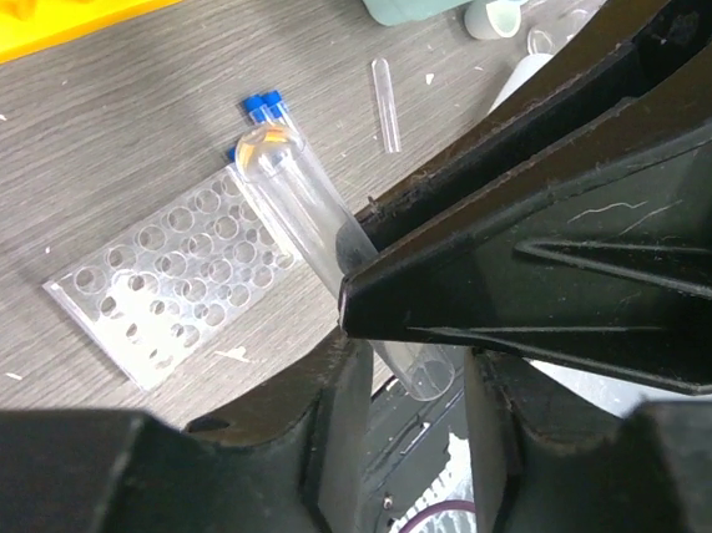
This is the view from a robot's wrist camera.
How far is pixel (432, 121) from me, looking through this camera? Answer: 46.7 cm.
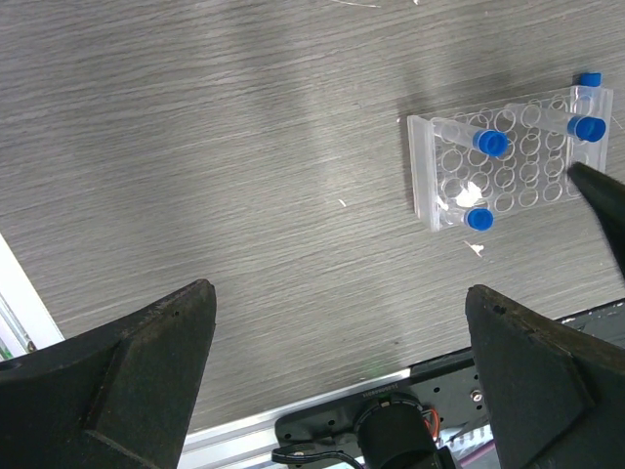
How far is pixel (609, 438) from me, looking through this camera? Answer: 6.4 cm.
